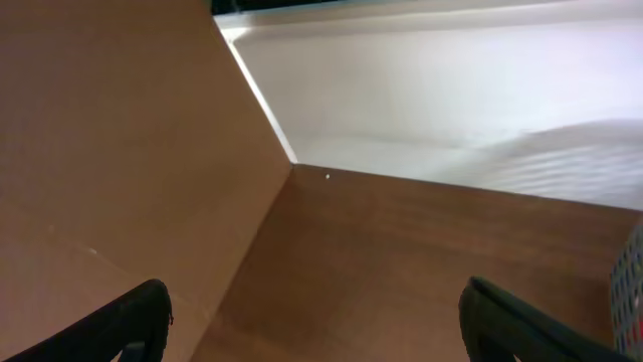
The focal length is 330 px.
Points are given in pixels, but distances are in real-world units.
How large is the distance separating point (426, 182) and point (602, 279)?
343mm

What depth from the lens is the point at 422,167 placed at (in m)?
0.704

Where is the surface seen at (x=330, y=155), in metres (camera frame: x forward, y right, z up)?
(0.800, 0.018, 0.064)

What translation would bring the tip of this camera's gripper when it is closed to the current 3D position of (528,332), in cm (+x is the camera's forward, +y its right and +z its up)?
(-2.9, 4.3, 0.3)

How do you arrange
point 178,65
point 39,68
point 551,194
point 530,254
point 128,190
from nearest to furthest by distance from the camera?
point 39,68 → point 128,190 → point 178,65 → point 530,254 → point 551,194

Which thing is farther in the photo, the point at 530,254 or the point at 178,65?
the point at 530,254

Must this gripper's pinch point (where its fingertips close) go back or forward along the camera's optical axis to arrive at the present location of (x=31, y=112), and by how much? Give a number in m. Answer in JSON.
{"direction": "forward", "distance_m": 0.282}

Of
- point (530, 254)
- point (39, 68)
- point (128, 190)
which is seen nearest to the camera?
point (39, 68)

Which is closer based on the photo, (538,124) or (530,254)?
(538,124)

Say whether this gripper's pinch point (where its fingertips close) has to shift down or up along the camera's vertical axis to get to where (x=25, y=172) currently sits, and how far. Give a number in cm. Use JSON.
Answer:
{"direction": "up", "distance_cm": 4.4}

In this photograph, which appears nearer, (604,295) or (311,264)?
(604,295)

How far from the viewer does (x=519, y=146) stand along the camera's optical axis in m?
0.561

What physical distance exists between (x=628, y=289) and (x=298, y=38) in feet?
1.934

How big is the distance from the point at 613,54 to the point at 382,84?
30.7cm

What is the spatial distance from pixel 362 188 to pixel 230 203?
11.91 inches

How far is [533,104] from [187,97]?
0.559 metres

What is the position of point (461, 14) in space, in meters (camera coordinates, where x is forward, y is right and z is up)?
(0.427, 0.183, 0.220)

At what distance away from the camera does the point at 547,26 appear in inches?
15.75

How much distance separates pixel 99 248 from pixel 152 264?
0.095 metres

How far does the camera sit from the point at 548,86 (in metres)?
0.459

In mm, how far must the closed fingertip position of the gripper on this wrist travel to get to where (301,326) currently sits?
576

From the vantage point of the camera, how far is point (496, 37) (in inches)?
17.05

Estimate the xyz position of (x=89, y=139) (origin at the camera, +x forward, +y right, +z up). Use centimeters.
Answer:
(43.3, -31.2, 5.7)

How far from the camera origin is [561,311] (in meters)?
0.517

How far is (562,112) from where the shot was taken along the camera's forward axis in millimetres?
481

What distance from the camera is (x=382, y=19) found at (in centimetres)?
47.5

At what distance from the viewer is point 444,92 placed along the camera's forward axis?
0.532m
